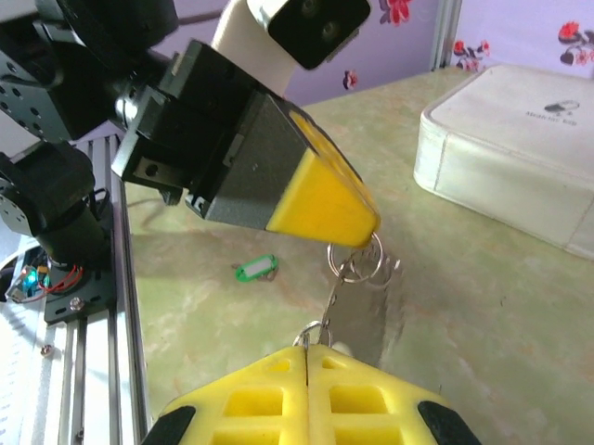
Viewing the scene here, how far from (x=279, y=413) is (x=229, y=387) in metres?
0.01

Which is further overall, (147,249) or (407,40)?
(407,40)

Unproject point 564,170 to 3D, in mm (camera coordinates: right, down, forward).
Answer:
(258, -52, 348)

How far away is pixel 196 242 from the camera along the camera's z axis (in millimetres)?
446

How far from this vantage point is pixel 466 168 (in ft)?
1.36

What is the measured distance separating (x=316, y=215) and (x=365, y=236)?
21 mm

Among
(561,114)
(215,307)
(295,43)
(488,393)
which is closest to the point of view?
(295,43)

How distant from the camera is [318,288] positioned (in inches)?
14.90

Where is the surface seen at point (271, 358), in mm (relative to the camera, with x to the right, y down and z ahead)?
(-6, 31, 84)

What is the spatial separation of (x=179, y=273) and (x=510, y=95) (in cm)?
46.4

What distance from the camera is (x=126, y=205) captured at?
516 mm

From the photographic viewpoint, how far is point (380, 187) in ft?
1.61

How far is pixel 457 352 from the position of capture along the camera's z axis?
0.32 m

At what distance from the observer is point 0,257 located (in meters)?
0.46

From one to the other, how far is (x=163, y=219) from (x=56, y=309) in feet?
0.53

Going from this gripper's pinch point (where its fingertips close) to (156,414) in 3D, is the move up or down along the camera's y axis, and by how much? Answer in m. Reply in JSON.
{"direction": "down", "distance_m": 0.123}

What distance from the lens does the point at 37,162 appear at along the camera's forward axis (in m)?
0.34

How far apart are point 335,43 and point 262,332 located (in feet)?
0.86

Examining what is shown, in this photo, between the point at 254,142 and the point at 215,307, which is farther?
the point at 215,307

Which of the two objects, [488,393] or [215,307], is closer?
[488,393]

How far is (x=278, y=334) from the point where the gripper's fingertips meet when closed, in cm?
26.1

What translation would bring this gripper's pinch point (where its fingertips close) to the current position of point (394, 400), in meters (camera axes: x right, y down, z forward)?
(0.015, -0.004, -0.028)

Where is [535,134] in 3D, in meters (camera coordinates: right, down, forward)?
(0.258, -0.096, 0.390)

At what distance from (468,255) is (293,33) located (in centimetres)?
32.2

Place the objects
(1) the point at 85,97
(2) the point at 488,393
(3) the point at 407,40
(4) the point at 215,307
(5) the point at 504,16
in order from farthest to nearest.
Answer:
(3) the point at 407,40 > (5) the point at 504,16 > (4) the point at 215,307 > (2) the point at 488,393 > (1) the point at 85,97

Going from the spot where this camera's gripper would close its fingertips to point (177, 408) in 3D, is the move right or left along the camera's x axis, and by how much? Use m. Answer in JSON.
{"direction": "left", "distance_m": 0.023}

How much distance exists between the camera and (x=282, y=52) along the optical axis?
18.0 cm
